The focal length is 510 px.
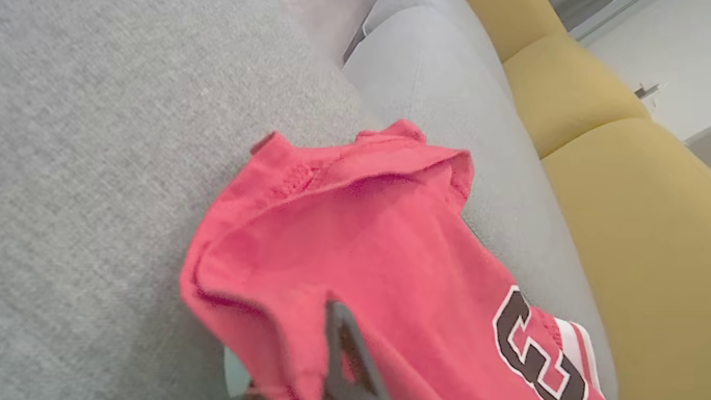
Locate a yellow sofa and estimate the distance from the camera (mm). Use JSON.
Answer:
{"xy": [685, 276], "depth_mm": 935}

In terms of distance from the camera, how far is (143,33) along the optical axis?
17.5 cm

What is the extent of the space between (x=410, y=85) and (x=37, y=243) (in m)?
0.693

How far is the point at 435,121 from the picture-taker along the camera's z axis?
0.677 meters

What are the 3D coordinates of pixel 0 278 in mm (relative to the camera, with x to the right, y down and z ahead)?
(-70, 15, 93)

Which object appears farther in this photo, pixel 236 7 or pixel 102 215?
pixel 236 7

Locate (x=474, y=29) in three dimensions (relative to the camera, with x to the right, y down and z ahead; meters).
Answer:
(0.418, -0.598, 1.958)

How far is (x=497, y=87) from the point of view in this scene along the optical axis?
52.76 inches

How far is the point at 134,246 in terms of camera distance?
12.2 centimetres

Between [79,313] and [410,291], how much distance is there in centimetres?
10.5

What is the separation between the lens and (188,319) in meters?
0.122

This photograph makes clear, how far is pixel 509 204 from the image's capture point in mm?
696

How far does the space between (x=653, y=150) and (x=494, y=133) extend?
688 millimetres

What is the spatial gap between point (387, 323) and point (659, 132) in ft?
5.034

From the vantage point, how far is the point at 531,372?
246mm

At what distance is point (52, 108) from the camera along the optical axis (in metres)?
0.126

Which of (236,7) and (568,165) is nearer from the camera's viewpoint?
(236,7)

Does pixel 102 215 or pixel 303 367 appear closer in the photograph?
pixel 303 367
